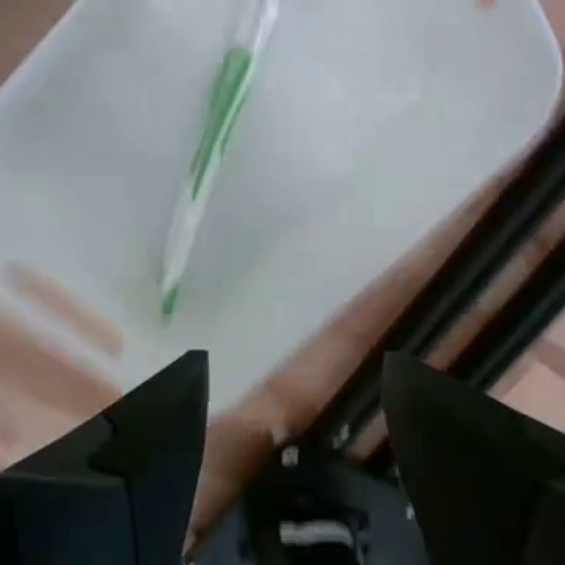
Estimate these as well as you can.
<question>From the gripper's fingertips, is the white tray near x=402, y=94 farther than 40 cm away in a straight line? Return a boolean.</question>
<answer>false</answer>
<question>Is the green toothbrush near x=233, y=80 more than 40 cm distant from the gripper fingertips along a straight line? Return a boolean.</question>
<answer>false</answer>
